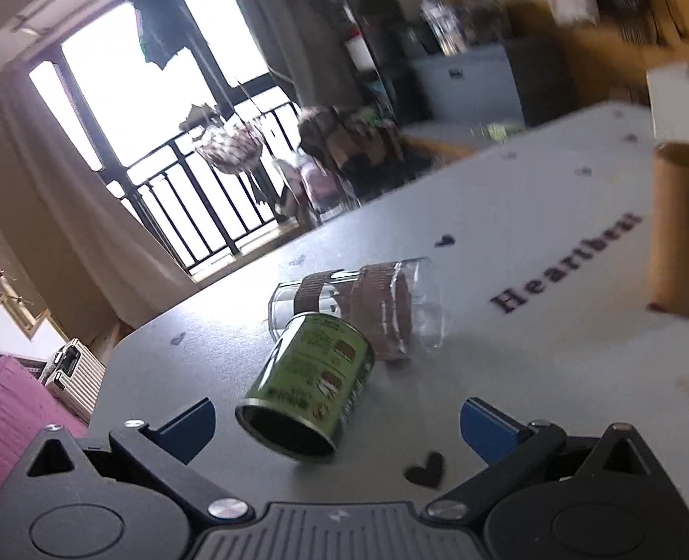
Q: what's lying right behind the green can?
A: a clear container with brown bands around it is lying just behind the green can.
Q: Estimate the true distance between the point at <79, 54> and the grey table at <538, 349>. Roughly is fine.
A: about 2.8 m
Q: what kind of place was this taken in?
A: it's a lived-in indoor room with a big window, curtains and a railing outside.
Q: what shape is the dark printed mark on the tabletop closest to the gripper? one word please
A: heart
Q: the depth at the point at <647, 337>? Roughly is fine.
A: about 0.2 m
